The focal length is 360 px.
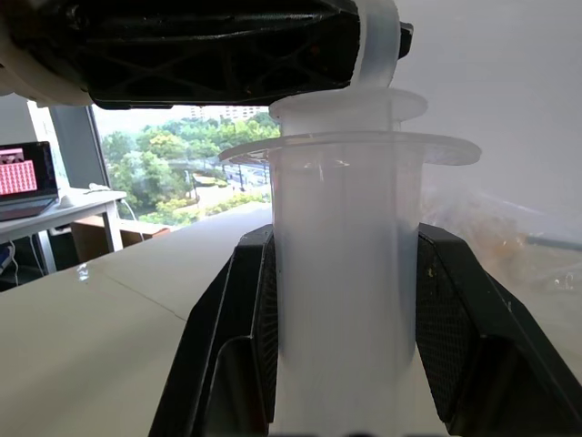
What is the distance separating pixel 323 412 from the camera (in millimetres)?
86

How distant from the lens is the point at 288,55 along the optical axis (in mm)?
71

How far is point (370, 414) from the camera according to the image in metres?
0.082

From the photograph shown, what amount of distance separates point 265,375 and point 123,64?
70mm

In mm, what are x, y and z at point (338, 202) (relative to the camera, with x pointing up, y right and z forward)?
(3, 11, 77)

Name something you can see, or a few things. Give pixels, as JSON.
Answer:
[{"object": "clear syringe", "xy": [350, 273]}]

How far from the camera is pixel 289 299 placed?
0.083 metres

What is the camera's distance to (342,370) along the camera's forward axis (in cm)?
8.0

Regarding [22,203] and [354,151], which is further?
[22,203]

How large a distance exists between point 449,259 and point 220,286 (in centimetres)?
4.7

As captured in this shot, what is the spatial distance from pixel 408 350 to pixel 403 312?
0.011 m

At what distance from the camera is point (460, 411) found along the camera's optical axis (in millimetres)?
64

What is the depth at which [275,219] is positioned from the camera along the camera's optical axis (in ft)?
0.284

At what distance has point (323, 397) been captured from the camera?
84mm

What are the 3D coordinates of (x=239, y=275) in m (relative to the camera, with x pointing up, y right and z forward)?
(-0.012, -0.010, 0.078)
